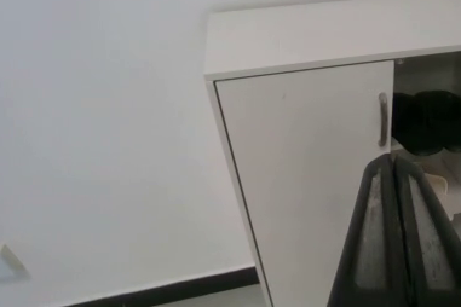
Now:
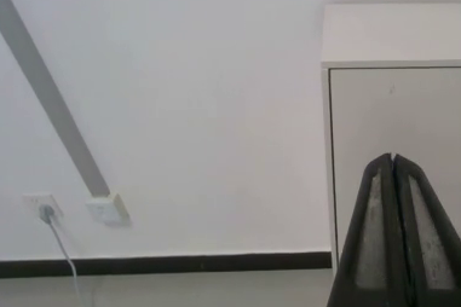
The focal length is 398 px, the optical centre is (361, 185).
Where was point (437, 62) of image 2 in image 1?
[324, 62]
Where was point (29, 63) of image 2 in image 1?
out of view
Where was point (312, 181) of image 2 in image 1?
[229, 197]
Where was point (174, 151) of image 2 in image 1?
[67, 188]
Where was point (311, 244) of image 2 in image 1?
[237, 262]
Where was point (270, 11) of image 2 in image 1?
[149, 25]
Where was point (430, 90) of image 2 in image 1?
[322, 90]
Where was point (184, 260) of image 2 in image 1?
[101, 303]
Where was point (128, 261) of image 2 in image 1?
out of view
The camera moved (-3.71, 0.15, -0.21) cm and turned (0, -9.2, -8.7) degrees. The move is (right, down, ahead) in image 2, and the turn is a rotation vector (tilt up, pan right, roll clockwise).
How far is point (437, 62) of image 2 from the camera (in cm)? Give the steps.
Match in image 1: (324, 62)
Lens distortion: small
Corrected for the turn = (324, 62) rotated by (0, 9.2, 8.7) degrees = (407, 62)
Shift in x = 407 - 437 = -30 px
Pixels from centre = 407 - 361 = 46 px
Depth = (focal length × move right - pixels from centre × move ahead) / shift = (398 × (-3.71) - 46 × (-0.21)) / (-30) = (-1476.58 - (-9.66)) / (-30) = -1466.92 / (-30) = 48.9 cm
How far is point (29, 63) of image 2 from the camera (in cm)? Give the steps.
Match in image 1: out of view, so can't triangulate
Depth by eye ≈ 71.0 cm
